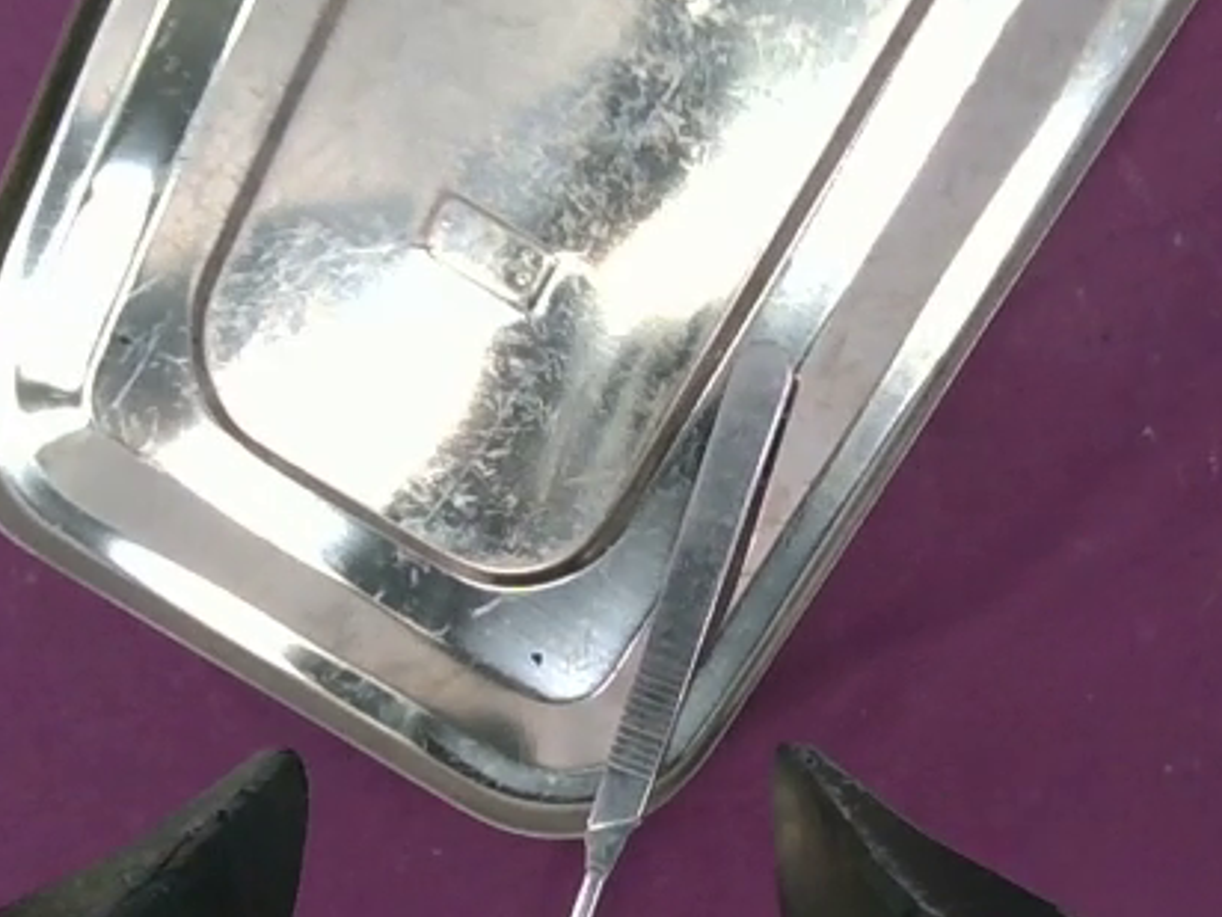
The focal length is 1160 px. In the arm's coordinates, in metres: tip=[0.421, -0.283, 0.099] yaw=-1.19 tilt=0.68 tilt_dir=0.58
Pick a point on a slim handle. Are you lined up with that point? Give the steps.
Slim handle: pixel (689, 595)
Where the gripper would land if it went straight down: (616, 626)
Error right in the image: about 0.014 m
Error up in the image: about 0.007 m
Image right, in the arm's axes = (cos(yaw), sin(yaw)) = (cos(-1.19), sin(-1.19)) = (0.372, -0.928)
Image up, in the arm's axes = (-sin(yaw), cos(yaw)) = (0.928, 0.372)
Move = error right * image right + error up * image up = 0.014 * (0.372, -0.928) + 0.007 * (0.928, 0.372) = (0.012, -0.010) m
Target = tip + move = (0.421, -0.283) + (0.012, -0.010) = (0.433, -0.293) m
Length of the move = sqrt(0.012^2 + (-0.010)^2) = 0.016 m
Lined up (within 0.02 m)? 0.016 < 0.02, so yes
